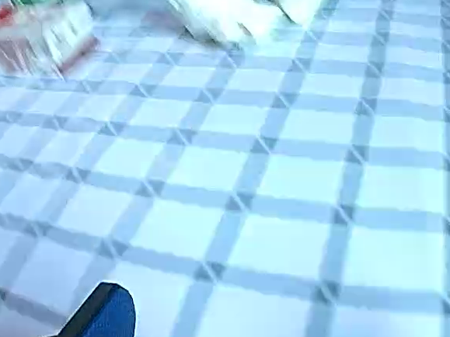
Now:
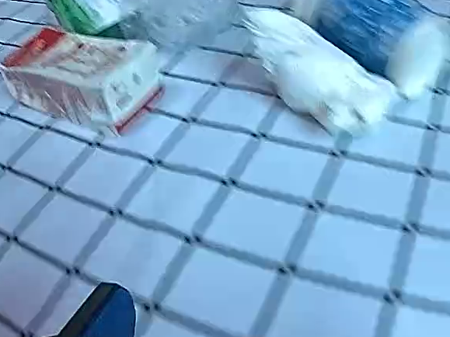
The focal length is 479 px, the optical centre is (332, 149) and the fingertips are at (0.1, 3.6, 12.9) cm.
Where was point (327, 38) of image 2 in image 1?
out of view
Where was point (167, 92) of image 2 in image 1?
[100, 42]
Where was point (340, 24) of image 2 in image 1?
out of view
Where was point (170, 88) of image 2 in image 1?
[102, 37]
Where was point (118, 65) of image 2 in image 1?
[57, 18]
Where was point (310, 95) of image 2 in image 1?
[206, 19]
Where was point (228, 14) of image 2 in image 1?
out of view
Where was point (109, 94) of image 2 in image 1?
[51, 39]
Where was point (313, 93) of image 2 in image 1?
[209, 17]
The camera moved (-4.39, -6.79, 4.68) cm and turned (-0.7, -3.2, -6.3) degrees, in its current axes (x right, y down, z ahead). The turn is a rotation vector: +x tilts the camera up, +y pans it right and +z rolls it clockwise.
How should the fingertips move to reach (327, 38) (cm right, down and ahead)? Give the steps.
Match in image 1: out of view, so can't triangulate
Estimated depth ≈ 28.3 cm
Right of the camera = (x − centre x) × depth ÷ focal length = (327 − 332) × 28.3 ÷ 479 = -0.3 cm
Down from the camera = (y − centre y) × depth ÷ focal length = (38 − 149) × 28.3 ÷ 479 = -6.6 cm
From the fingertips = (right, down, depth) − fingertips = (-0.3, -6.6, 28.3) − (0.1, 3.6, 12.9) = (-0.4, -10.2, 15.4) cm
Would the fingertips close on that exact spot? no
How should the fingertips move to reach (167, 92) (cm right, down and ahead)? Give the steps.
Match in image 1: (100, 42)
Lens distortion: too large to triangulate
Estimated depth ≈ 29.3 cm
Right of the camera ≈ -10.6 cm
Down from the camera ≈ -3.7 cm
From the fingertips = (right, down, depth) − fingertips = (-10.6, -3.7, 29.3) − (0.1, 3.6, 12.9) = (-10.7, -7.3, 16.4) cm
Would the fingertips close on that exact spot? no
